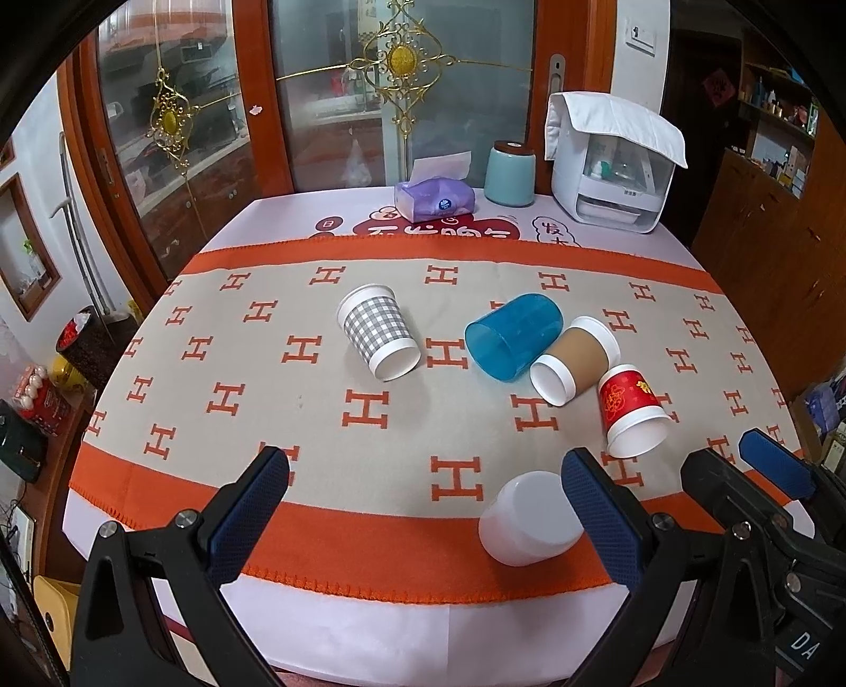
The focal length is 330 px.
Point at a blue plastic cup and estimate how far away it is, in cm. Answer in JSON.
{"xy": [506, 340], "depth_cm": 30.4}
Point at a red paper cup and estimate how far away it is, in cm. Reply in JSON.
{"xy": [635, 423], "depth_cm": 23.6}
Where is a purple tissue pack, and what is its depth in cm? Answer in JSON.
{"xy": [439, 196], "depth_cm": 55.3}
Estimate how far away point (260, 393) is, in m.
0.333
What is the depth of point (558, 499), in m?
0.176
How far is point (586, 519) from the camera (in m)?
0.088
